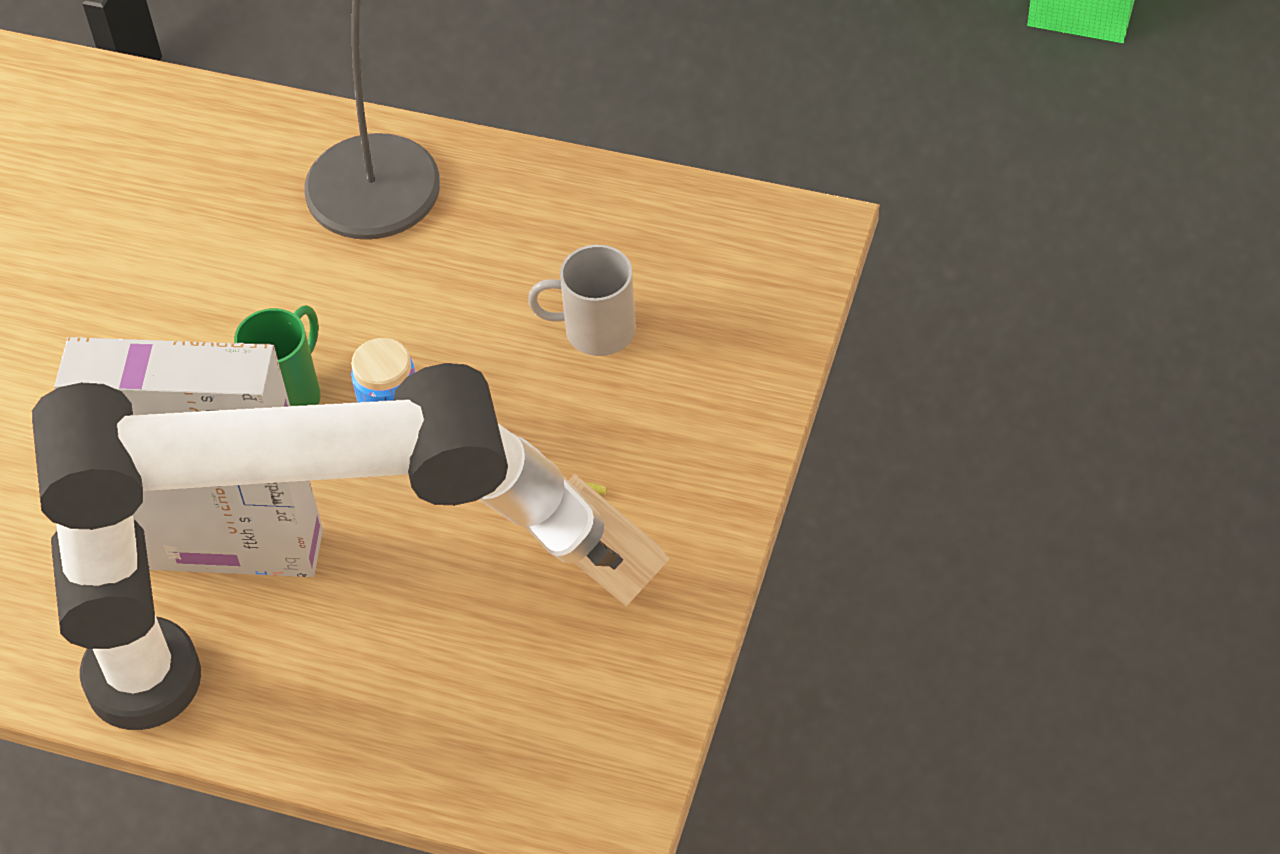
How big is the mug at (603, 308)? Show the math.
Real size ≈ 10.9 cm
Opposite edges: (561, 266), (632, 337)
Apparent size = √((632 - 561)² + (337 - 266)²) = 100 px
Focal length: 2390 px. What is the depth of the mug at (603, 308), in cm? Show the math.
Distance = focal length · real size / apparent size = 2390 · 10.9 / 100 = 260.5 cm
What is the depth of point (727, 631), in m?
2.365
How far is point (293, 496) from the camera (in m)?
2.311
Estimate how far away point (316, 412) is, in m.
2.079
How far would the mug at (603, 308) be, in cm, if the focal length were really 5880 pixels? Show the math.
Distance = focal length · real size / apparent size = 5880 · 10.9 / 100 = 640.9 cm
